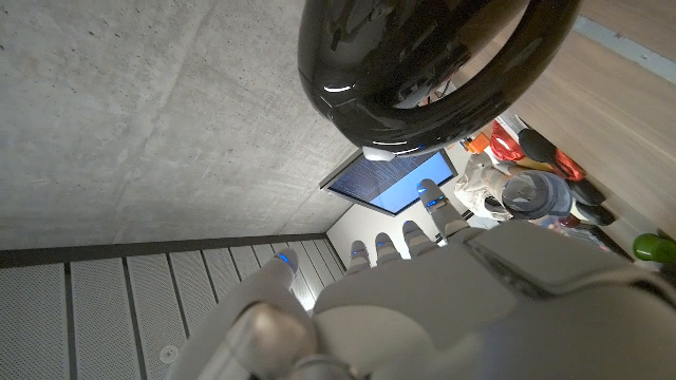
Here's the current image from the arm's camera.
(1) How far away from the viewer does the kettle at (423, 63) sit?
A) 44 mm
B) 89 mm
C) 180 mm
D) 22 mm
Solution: C)
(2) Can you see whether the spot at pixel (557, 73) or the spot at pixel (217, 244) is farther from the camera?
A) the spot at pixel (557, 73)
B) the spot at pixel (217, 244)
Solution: B)
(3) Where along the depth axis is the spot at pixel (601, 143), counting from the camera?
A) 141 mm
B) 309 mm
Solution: B)
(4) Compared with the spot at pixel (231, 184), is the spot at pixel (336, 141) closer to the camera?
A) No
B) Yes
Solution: A)
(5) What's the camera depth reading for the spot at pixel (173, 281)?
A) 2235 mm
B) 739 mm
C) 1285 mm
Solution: C)
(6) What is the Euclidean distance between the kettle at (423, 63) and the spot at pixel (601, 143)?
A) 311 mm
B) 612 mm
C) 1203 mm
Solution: A)
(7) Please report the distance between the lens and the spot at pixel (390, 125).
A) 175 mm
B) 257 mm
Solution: A)
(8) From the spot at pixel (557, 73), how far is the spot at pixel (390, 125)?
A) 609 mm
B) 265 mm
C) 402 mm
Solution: B)
